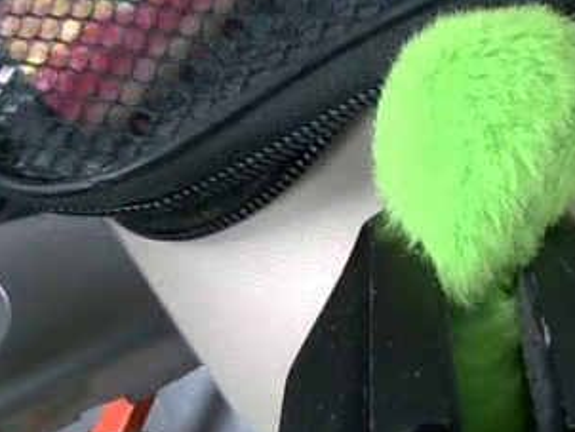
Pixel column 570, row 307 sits 0.067 meters from the camera.
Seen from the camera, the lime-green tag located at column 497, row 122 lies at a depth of 0.071 meters.
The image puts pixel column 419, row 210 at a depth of 0.075 meters.
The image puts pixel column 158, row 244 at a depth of 0.151 meters.
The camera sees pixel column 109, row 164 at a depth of 0.129 meters.
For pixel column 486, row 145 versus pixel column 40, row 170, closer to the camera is pixel column 486, row 145.
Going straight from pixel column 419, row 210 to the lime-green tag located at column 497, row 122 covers 0.012 meters.
